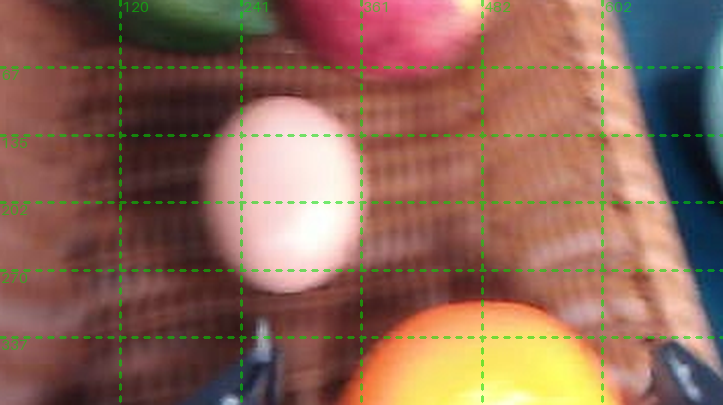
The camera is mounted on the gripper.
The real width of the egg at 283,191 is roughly 5 cm.
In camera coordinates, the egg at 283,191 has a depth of 26 cm.
